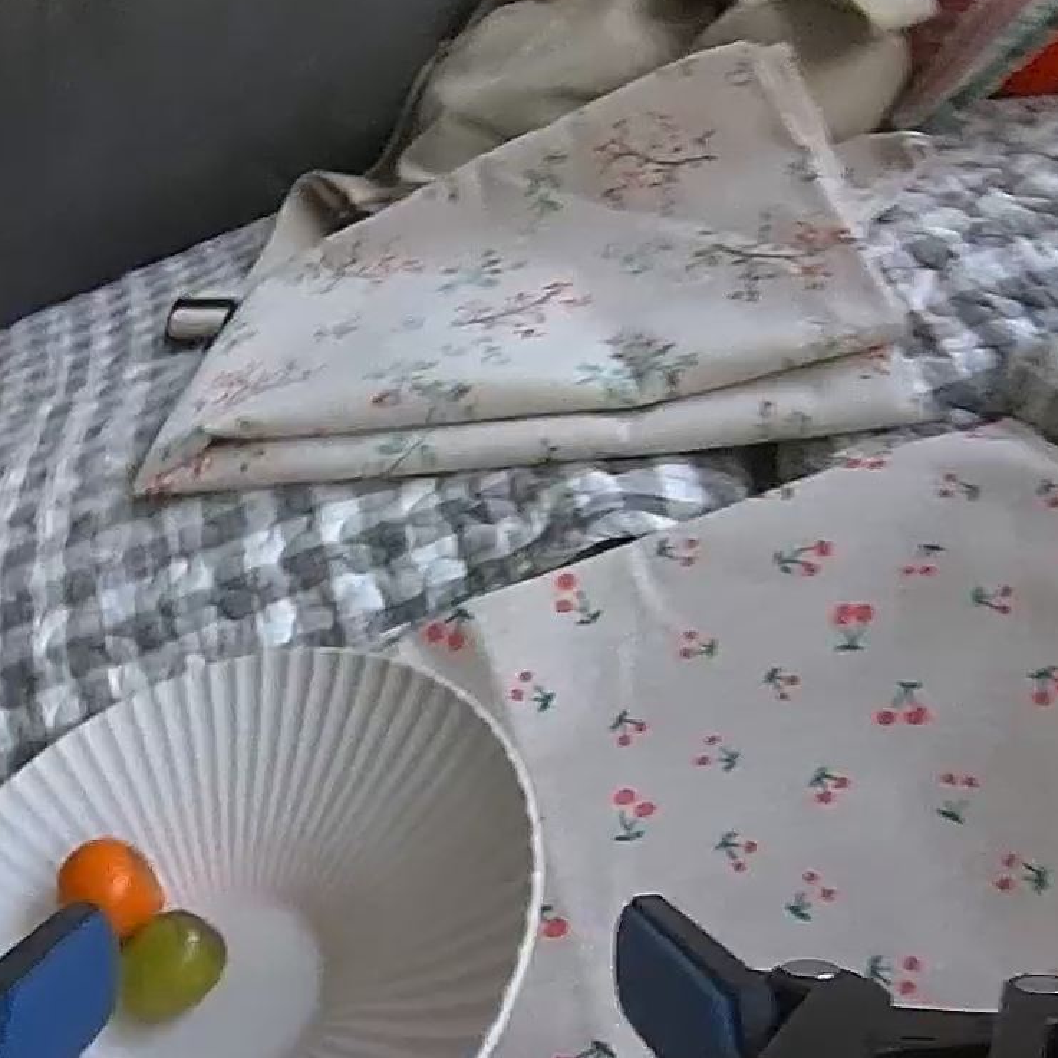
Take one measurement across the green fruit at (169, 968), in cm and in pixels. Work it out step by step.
Physical size ≈ 2.6 cm
Edges: (135, 934), (200, 999)
Size in pixels = √((200 - 135)² + (999 - 934)²) = 92 px
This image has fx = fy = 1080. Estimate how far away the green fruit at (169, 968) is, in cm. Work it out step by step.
Depth = focal length · physical size / size in pixels = 1080 · 2.6 / 92 = 30.5 cm
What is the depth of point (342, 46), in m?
0.69
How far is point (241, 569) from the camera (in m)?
0.40
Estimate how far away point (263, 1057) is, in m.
0.28
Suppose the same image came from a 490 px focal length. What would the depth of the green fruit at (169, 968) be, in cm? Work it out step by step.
Depth = focal length · physical size / size in pixels = 490 · 2.6 / 92 = 13.8 cm
